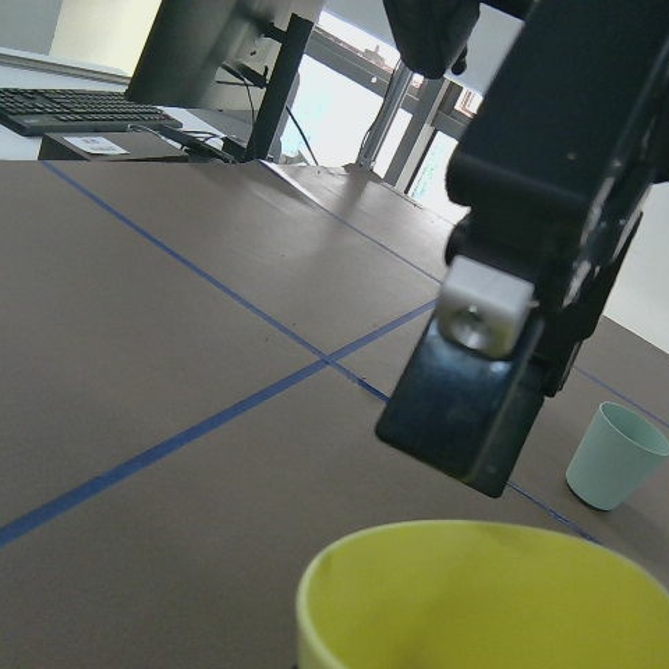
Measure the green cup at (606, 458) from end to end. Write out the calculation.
Physical span ≈ 10.3 cm
Opposite edges: (574, 491), (646, 420)
Span in the image = √((646 - 574)² + (491 - 420)²) = 101 px
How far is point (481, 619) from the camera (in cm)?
16.2
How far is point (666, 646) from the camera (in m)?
0.146
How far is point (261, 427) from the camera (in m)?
0.496
